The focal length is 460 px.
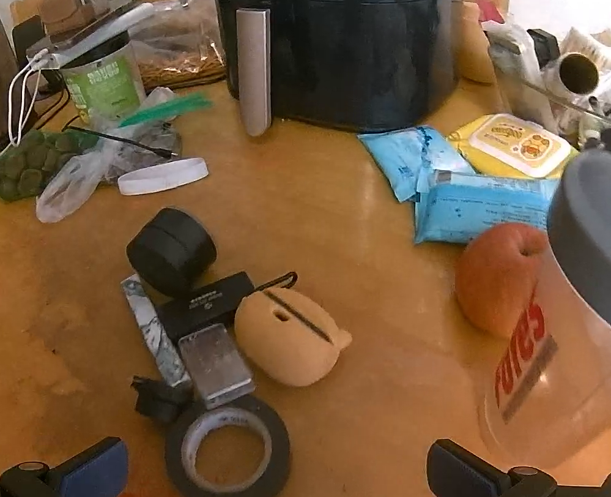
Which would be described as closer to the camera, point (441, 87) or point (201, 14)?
point (441, 87)

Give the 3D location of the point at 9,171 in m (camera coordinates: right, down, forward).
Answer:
(-0.341, -0.106, 0.454)

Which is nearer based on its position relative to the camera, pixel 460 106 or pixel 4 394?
pixel 4 394

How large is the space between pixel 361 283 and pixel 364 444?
0.125m

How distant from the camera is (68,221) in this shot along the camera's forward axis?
425mm

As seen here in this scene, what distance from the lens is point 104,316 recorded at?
0.335 metres

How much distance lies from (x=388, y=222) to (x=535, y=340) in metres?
0.220

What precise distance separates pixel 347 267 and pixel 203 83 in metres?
0.412

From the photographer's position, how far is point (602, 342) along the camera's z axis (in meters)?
0.138

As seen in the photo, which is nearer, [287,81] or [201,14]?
[287,81]

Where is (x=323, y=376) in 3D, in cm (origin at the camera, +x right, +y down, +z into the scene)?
(1.1, 7.7, 27.1)

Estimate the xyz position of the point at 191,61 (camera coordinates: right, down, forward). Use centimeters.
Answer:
(-16.2, -28.3, 63.0)

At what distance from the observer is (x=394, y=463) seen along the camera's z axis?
24.3cm

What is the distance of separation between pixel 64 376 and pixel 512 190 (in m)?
0.377

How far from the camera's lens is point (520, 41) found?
35.7 cm

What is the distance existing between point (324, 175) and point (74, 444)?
1.045 feet

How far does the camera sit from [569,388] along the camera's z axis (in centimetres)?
16.6

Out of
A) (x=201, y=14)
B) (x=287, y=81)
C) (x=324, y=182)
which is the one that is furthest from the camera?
(x=201, y=14)

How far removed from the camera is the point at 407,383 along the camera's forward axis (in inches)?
11.06

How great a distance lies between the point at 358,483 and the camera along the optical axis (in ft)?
0.775

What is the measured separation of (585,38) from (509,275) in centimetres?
37.3

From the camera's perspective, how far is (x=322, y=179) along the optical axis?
0.435 meters

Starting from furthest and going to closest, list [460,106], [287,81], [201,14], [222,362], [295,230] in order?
1. [201,14]
2. [460,106]
3. [287,81]
4. [295,230]
5. [222,362]
